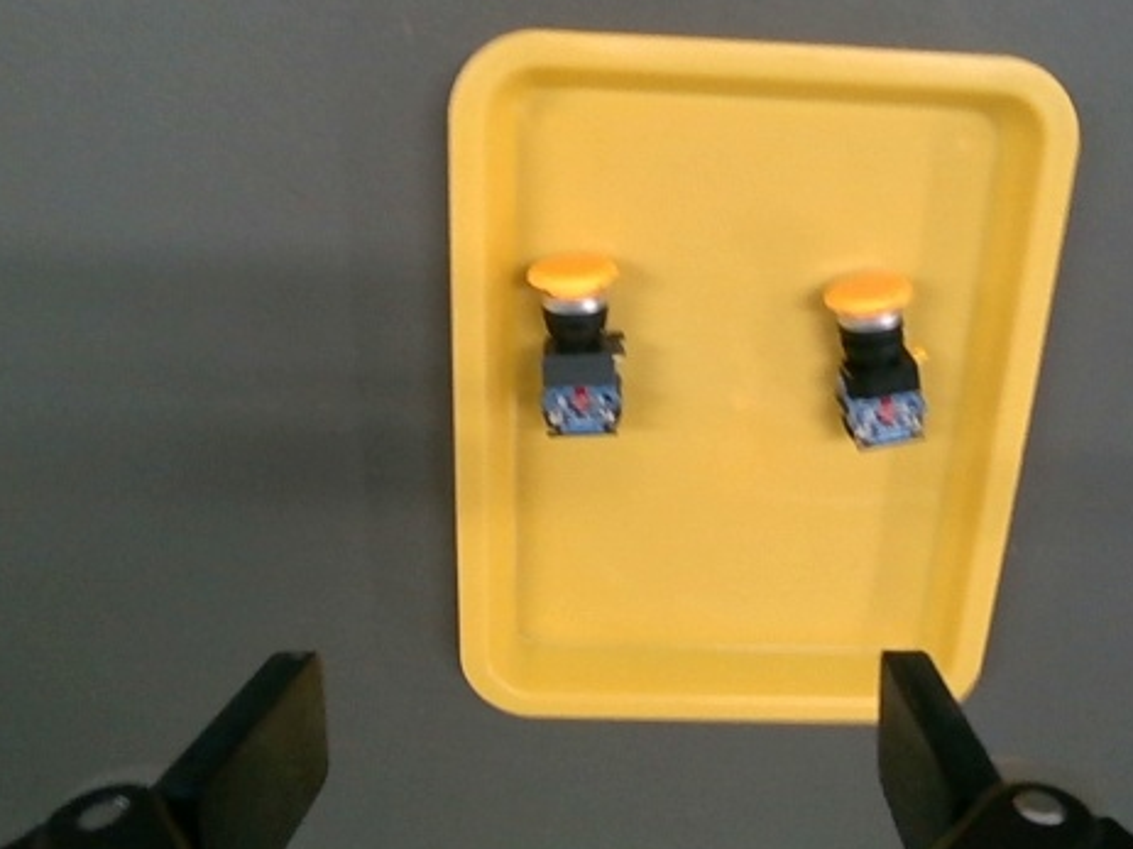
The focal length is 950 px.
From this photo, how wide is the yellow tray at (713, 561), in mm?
About 265 millimetres
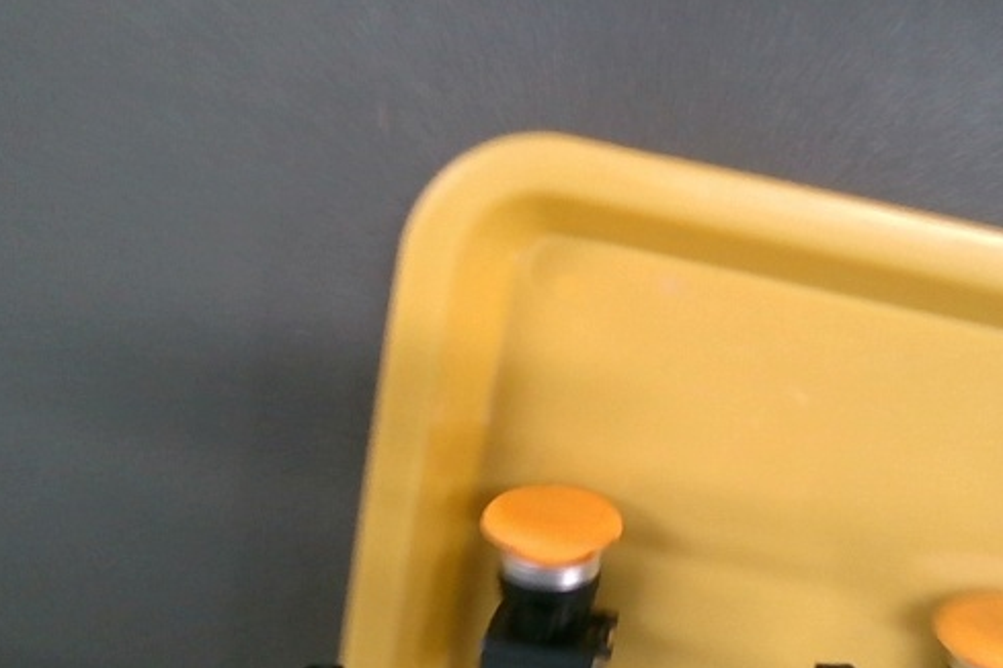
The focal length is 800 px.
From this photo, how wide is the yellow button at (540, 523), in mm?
About 40 millimetres
